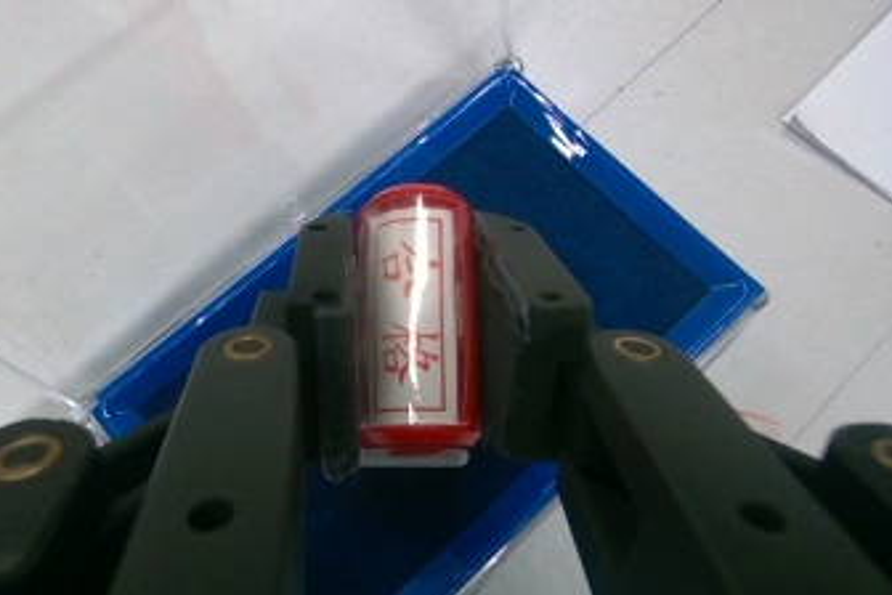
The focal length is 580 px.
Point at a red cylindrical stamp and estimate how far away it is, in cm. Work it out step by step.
Pixel: (415, 285)
Endpoints: (414, 184), (422, 455)
Size in pixels = √((422 − 414)² + (455 − 184)²) = 271 px
Actual size ≈ 4.9 cm
Distance from the camera = focal length × actual size ÷ size in pixels = 580 × 4.9 ÷ 271 = 10.5 cm
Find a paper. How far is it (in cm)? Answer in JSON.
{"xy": [861, 115], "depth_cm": 15.6}
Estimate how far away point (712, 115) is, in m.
0.159
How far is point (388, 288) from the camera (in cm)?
10.2
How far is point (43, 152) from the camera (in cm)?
16.4
